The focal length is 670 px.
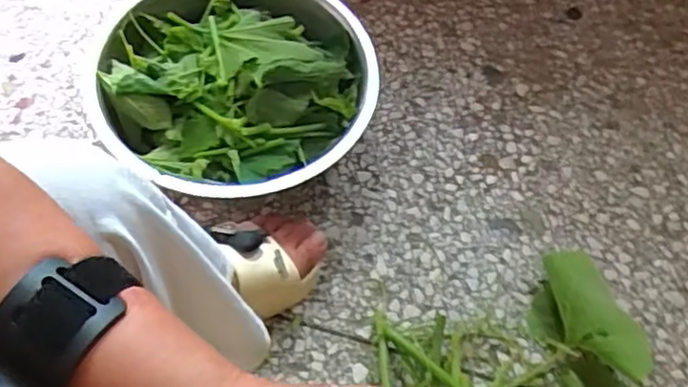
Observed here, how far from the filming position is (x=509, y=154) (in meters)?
0.87

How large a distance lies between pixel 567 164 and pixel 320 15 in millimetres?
355

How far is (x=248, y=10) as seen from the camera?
81.3 centimetres

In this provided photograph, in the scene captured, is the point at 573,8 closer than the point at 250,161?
No

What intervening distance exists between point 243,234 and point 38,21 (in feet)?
1.54

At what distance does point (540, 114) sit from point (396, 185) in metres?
0.22

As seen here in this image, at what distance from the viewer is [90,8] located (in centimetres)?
89.5

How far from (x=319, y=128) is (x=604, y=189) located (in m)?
0.36

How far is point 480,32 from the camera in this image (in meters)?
0.96

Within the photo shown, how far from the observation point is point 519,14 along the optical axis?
977mm

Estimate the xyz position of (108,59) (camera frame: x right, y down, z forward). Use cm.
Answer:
(-28.3, -16.0, 76.2)

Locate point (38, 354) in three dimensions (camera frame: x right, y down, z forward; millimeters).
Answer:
(-101, 53, 212)

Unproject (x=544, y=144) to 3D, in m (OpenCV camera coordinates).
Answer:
(0.246, -0.063, 0.879)

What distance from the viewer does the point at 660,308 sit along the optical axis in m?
0.79

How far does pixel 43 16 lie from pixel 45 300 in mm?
775

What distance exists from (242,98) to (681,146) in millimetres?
553

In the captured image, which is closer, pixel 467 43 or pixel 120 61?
pixel 120 61

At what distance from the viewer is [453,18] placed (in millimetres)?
961

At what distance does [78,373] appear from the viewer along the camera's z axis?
0.21 meters

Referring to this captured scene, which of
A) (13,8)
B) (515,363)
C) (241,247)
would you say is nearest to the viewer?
(241,247)

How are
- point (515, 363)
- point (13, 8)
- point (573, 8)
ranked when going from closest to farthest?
point (515, 363)
point (13, 8)
point (573, 8)

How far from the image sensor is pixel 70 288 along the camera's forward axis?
22.5 cm
